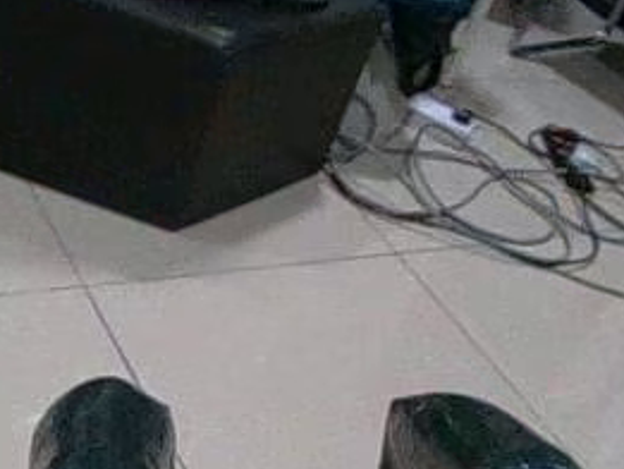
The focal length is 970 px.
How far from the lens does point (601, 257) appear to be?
1.661 metres

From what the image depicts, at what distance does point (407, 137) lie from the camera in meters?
1.747

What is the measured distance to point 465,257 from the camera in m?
1.532

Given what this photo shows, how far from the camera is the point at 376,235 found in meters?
1.501

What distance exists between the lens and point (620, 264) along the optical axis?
5.468ft

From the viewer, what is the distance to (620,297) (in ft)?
5.207

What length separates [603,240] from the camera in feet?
5.617

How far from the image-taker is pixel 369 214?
1542 mm

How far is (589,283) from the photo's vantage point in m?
1.591
